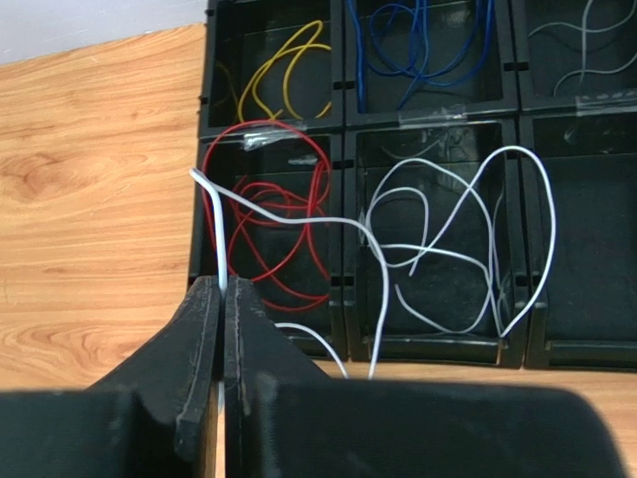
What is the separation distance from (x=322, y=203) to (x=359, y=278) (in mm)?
103

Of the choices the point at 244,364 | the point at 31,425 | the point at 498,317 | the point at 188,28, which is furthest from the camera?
the point at 188,28

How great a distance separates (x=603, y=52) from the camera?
50.0 centimetres

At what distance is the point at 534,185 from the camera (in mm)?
409

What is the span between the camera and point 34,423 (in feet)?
0.102

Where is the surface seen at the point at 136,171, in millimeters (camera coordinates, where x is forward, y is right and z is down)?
(551, -187, -70)

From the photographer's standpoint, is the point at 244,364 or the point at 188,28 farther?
the point at 188,28

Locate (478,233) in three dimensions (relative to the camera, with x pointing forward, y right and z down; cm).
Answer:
(48.3, 12.6, -0.5)

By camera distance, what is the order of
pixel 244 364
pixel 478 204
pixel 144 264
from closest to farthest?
pixel 244 364, pixel 478 204, pixel 144 264

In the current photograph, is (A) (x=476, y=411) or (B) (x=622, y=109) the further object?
(B) (x=622, y=109)

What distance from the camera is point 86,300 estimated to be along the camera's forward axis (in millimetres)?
527

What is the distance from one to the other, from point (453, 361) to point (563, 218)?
14.7cm

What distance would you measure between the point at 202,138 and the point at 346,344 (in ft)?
0.656

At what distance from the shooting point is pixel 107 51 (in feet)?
1.940

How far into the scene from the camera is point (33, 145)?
1.902 ft

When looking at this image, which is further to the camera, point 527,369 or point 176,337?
point 527,369

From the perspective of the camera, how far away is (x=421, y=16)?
0.533 meters

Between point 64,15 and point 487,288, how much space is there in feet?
1.592

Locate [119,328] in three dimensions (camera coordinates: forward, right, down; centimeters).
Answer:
(51.4, -19.1, 8.7)

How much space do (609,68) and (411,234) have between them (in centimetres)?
20.7

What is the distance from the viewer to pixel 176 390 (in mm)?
75

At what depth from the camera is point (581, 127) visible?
43.4 centimetres

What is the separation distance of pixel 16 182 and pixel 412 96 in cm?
42.6
